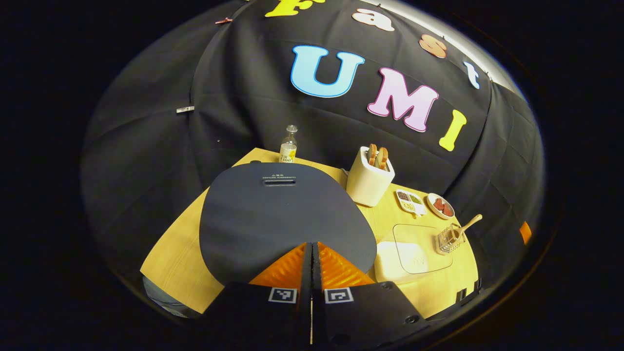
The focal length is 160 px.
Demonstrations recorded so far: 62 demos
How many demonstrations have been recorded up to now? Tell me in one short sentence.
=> So far, 62 demos have been recorded.
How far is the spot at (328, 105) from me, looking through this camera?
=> 23.5 inches.
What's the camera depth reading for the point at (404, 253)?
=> 13.1 inches.
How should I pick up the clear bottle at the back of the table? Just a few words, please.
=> Grip its body gently, keep upright
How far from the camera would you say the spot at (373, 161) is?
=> 19.7 inches.
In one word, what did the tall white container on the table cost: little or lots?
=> Unknown
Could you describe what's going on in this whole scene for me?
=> A gripper with orange fingers reaches toward a light wooden table holding a big dark rounded object, a bottle, a white container and some small dishes. Black fabric hangs behind it, decorated with colorful letters. The view is round and curved, like a fisheye lens.
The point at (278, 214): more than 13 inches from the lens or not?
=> No.
